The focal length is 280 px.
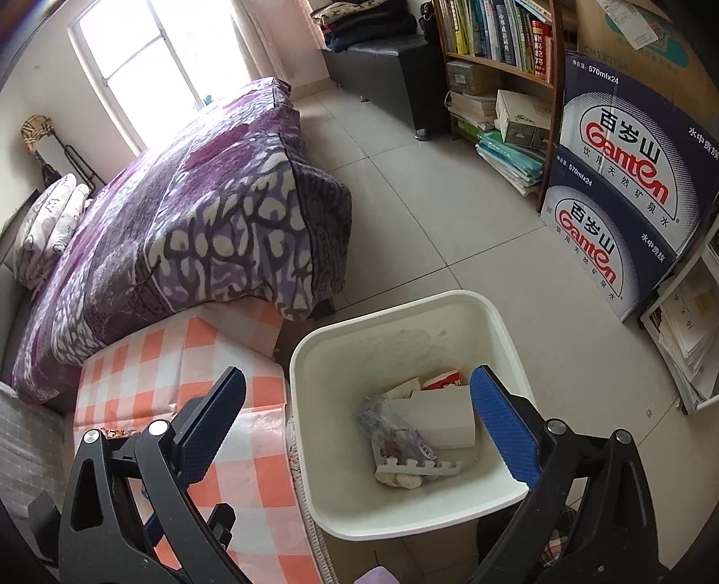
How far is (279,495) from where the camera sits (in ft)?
0.683

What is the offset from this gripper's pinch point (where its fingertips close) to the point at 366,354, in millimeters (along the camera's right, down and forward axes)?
(8, 39, 211)

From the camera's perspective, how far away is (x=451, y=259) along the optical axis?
2.056 ft

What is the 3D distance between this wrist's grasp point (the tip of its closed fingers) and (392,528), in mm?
176

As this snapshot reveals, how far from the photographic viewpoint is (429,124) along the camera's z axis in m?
0.871

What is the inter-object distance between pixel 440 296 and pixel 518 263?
1.360ft

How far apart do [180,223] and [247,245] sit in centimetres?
12.8

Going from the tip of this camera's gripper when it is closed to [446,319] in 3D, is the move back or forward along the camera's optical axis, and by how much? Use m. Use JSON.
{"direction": "forward", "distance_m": 0.181}

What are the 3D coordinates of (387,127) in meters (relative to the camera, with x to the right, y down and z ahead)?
(0.124, -0.747, 1.088)

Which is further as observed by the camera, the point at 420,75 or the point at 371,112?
the point at 371,112

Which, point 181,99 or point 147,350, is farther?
point 181,99

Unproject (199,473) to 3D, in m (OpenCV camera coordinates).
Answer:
(-0.050, 0.056, 0.062)

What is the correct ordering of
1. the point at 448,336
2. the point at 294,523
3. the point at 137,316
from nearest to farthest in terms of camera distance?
the point at 294,523 < the point at 448,336 < the point at 137,316

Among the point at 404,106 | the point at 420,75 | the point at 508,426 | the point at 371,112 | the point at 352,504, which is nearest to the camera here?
the point at 508,426

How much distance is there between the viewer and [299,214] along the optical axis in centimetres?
38.7

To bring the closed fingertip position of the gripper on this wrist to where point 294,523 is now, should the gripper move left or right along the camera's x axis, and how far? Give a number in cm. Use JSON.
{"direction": "left", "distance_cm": 6.3}

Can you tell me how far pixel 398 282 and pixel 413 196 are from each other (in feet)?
1.030

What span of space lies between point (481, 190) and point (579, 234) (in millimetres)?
331

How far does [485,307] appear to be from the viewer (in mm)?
266

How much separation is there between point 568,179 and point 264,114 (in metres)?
0.731

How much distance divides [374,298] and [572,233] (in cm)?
51.6

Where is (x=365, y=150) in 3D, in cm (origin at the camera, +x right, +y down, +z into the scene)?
(2.4, -57.1, 100.3)

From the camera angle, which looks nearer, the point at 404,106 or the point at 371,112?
the point at 404,106

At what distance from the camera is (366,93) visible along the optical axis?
115.9cm

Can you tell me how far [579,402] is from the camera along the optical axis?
0.377 meters

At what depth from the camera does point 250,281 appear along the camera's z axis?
38.6 centimetres

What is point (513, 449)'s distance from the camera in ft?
0.217
